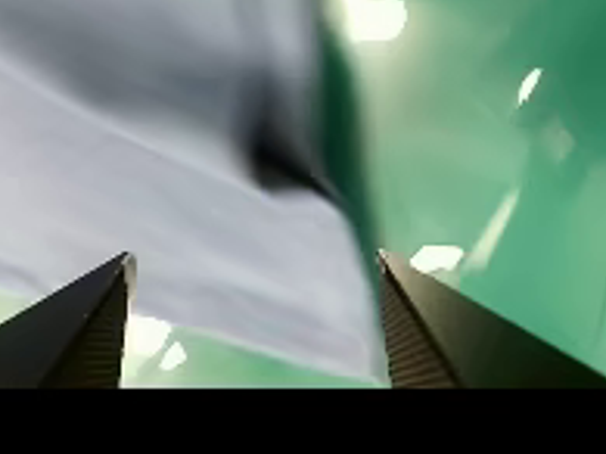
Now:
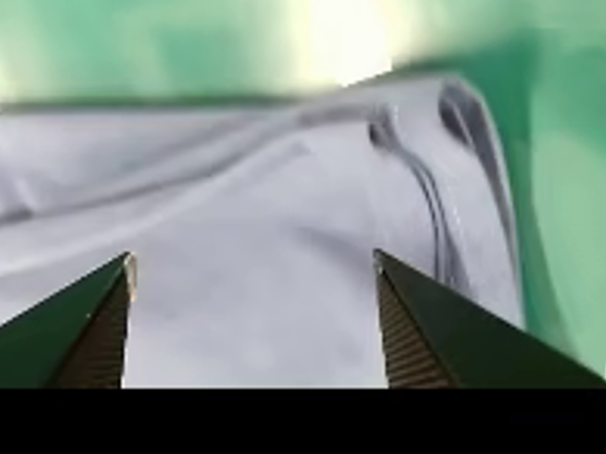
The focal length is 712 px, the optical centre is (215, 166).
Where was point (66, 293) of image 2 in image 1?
on the gripper
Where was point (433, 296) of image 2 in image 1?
on the gripper
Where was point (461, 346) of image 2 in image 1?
on the gripper
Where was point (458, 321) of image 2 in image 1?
on the gripper
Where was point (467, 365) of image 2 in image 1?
on the gripper
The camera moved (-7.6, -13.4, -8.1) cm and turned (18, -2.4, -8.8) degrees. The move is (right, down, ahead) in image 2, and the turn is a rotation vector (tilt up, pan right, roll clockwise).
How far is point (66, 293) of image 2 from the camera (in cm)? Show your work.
In image 1: it moves with the camera, so can't triangulate
Estimated depth ~ 14.1 cm
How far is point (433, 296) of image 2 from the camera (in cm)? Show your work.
In image 1: it moves with the camera, so can't triangulate
Estimated depth ~ 14.0 cm
